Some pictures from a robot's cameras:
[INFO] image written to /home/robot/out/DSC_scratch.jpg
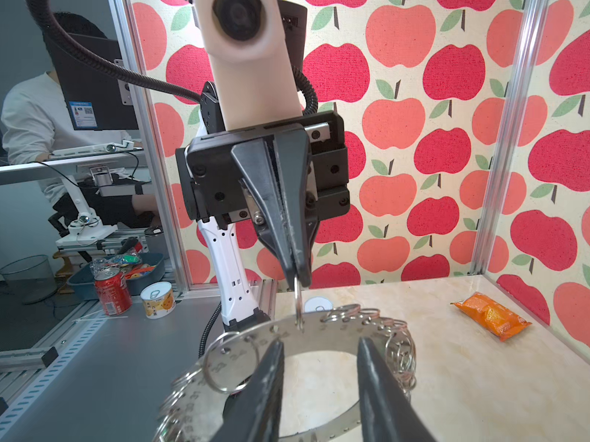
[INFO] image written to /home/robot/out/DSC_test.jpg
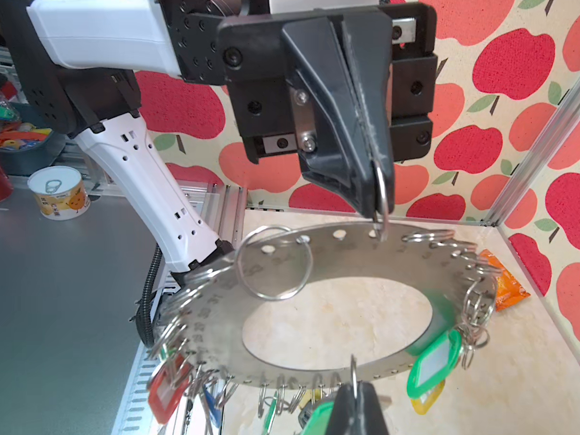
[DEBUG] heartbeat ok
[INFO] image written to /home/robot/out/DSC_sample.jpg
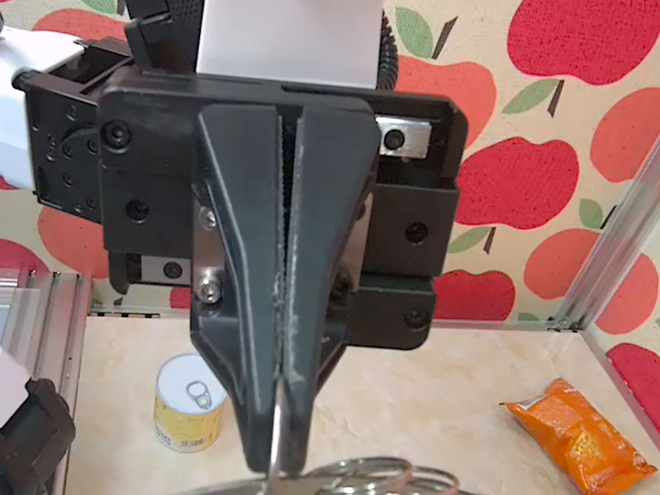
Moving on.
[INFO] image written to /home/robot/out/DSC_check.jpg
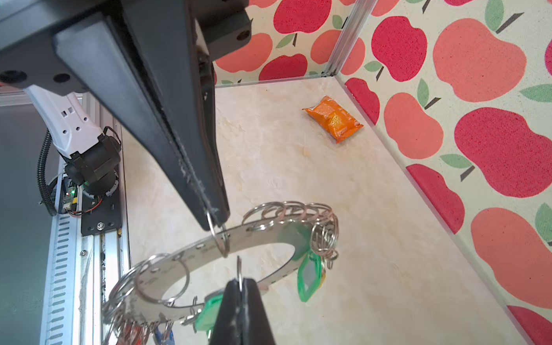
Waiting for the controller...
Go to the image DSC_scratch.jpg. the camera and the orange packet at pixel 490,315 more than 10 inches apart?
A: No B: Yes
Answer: B
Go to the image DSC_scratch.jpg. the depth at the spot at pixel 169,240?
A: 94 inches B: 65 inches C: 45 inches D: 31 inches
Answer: D
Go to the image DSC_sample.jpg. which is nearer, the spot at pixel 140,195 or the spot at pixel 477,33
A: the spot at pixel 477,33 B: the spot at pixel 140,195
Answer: B
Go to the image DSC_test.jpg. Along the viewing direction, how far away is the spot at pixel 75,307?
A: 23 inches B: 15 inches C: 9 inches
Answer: A
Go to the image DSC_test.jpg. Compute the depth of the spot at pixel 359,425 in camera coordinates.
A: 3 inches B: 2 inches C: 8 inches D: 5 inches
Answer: A
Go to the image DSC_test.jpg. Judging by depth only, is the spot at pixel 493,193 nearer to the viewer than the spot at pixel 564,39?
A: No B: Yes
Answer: A
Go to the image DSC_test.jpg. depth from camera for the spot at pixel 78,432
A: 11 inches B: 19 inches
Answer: B
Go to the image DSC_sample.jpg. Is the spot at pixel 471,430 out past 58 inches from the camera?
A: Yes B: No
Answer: B
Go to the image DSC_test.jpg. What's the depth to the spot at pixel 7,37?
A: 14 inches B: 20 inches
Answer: A
